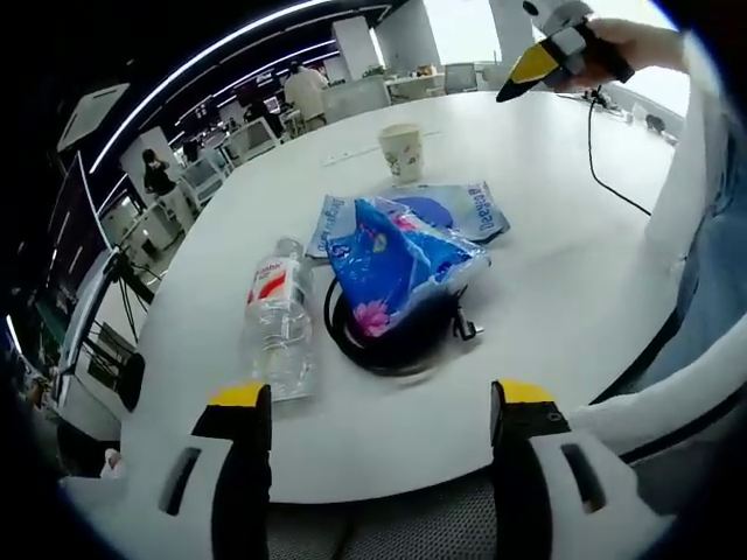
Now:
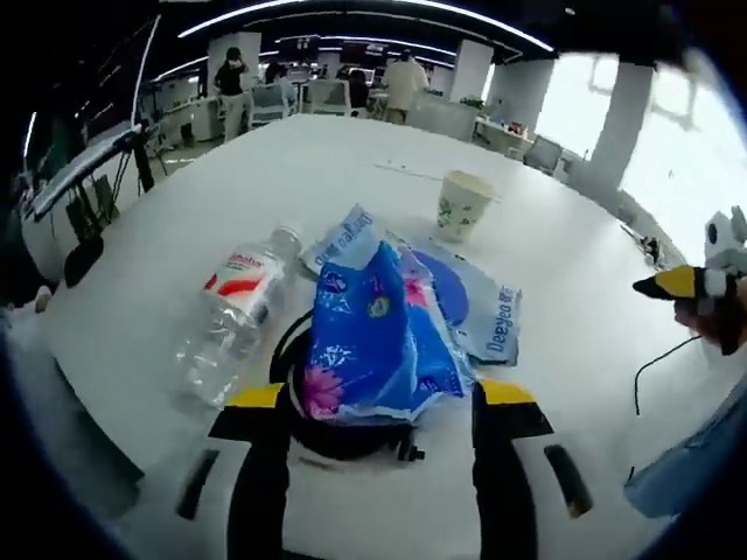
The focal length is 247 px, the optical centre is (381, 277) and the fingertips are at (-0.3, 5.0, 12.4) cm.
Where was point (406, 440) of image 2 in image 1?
[458, 317]
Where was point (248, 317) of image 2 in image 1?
[291, 301]
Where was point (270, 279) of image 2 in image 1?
[292, 269]
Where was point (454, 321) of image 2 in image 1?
[445, 226]
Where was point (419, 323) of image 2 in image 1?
[415, 237]
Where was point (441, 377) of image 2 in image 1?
[453, 258]
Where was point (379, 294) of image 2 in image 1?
[375, 235]
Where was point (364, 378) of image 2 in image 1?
[397, 286]
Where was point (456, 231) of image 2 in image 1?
[411, 172]
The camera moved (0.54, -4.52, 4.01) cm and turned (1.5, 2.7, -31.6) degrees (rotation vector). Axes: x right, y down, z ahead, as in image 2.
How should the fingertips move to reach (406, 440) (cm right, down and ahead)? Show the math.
In image 1: (458, 317)
Lens distortion: too large to triangulate
Estimated depth ≈ 13.2 cm
Right of the camera ≈ 1.6 cm
Down from the camera ≈ 10.4 cm
Offset = (right, down, depth) − fingertips = (1.6, 10.4, 13.2) − (-0.3, 5.0, 12.4) = (1.9, 5.4, 0.8) cm
Between the fingers? no
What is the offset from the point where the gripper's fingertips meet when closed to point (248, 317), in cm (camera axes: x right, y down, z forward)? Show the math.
In image 1: (291, 301)
Lens distortion: too large to triangulate
Estimated depth ≈ 14.1 cm
Right of the camera ≈ -8.6 cm
Down from the camera ≈ 2.6 cm
Offset = (right, down, depth) − fingertips = (-8.6, 2.6, 14.1) − (-0.3, 5.0, 12.4) = (-8.3, -2.4, 1.7) cm
Between the fingers? no
